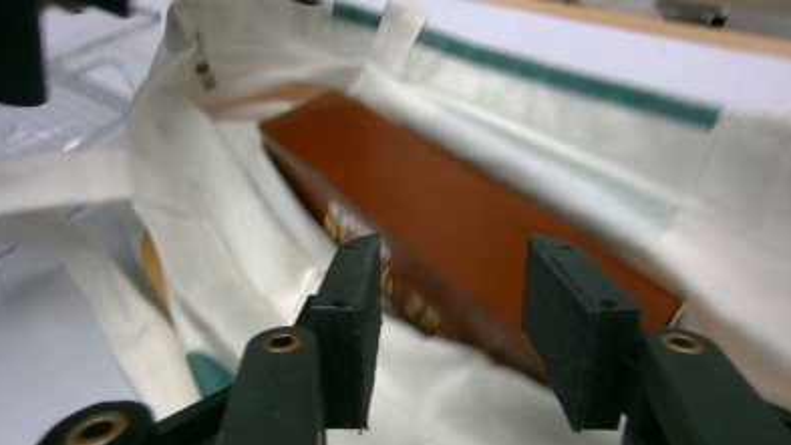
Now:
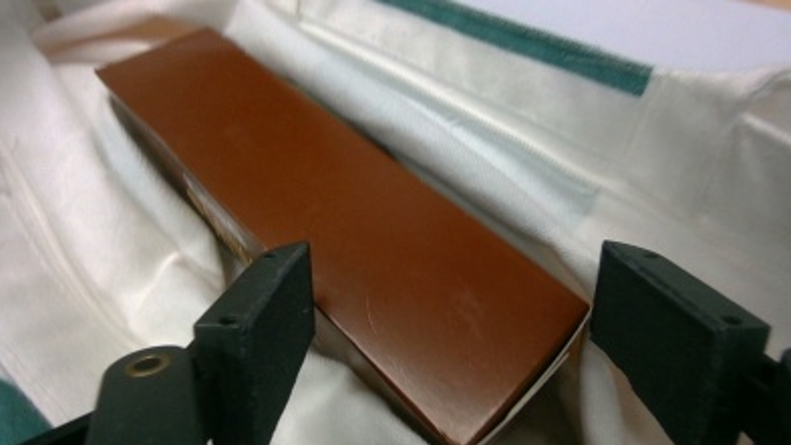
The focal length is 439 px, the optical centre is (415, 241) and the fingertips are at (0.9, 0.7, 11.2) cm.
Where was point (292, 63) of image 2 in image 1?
[413, 115]
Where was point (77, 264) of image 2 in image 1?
[245, 274]
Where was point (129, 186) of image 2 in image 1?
[279, 215]
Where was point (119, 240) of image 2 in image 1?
[274, 256]
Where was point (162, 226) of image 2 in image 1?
[303, 246]
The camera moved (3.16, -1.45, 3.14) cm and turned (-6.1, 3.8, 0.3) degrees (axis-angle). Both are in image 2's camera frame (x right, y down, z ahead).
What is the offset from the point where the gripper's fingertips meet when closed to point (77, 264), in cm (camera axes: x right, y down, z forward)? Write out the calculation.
Match in image 1: (245, 274)
Lens distortion: small
With the camera's turn undone = (245, 274) rotated by (6.1, -3.8, -0.3) degrees = (211, 228)
Parallax in x = 211 - 77 = 134 px
Pixels from centre = 211 - 415 = -204 px
Depth = (focal length * move right - pixels from centre * move ahead) / parallax = (439 * 3.16 - (-204) * 3.14) / 134 = (1387.24 - (-640.56)) / 134 = 2027.8 / 134 = 15.1 cm
Right of the camera: about -11.8 cm
Down from the camera: about 0.8 cm
From the fingertips = (right, down, depth) - fingertips = (-11.8, 0.8, 15.1) - (0.9, 0.7, 11.2) = (-12.7, 0.1, 3.9) cm
Is that point where the fingertips would close? no
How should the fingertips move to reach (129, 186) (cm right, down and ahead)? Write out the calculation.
Match in image 1: (279, 215)
Lens distortion: small
With the camera's turn undone = (279, 215) rotated by (6.1, -3.8, -0.3) degrees = (244, 167)
Parallax in x = 244 - 129 = 115 px
Pixels from centre = 244 - 415 = -171 px
Depth = (focal length * move right - pixels from centre * move ahead) / parallax = (439 * 3.16 - (-171) * 3.14) / 115 = (1387.24 - (-536.94)) / 115 = 1924.18 / 115 = 16.7 cm
Right of the camera: about -11.0 cm
Down from the camera: about -2.1 cm
From the fingertips = (right, down, depth) - fingertips = (-11.0, -2.1, 16.7) - (0.9, 0.7, 11.2) = (-11.9, -2.8, 5.5) cm
Is that point where the fingertips would close? no
